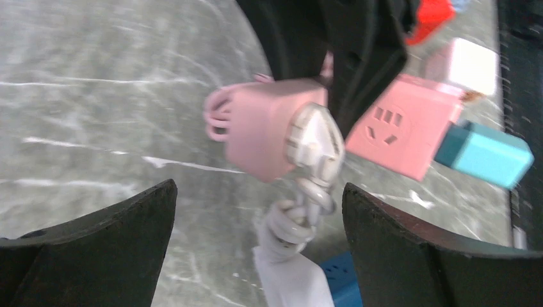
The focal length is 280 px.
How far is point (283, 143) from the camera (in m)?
0.13
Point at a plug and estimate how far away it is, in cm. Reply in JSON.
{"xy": [315, 144], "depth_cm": 13.3}
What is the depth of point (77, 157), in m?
0.27
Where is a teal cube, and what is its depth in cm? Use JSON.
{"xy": [487, 154], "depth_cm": 16.5}
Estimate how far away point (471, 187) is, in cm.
34.0
